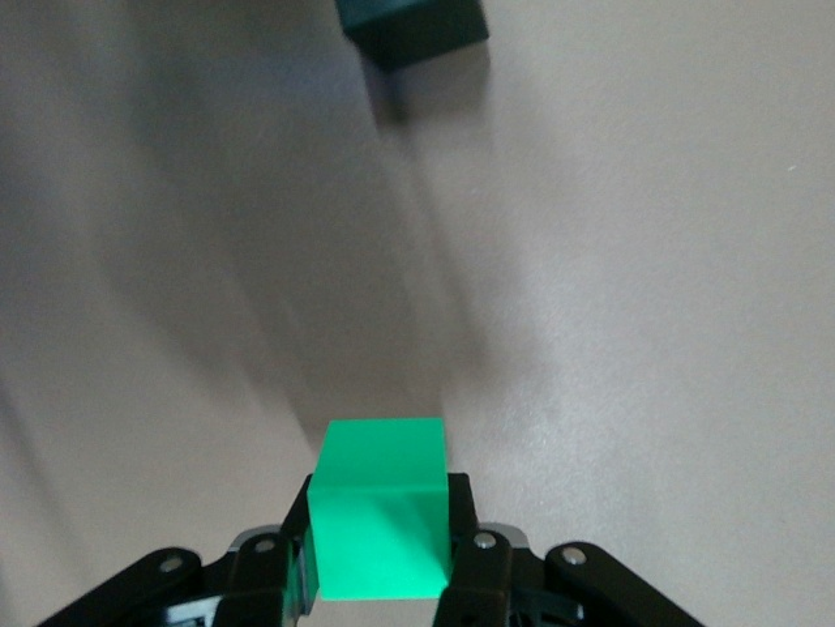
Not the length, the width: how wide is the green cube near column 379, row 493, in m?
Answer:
approximately 0.034 metres
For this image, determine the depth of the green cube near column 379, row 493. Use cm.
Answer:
approximately 12.4 centimetres
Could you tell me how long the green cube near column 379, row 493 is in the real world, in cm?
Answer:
approximately 5.0 centimetres
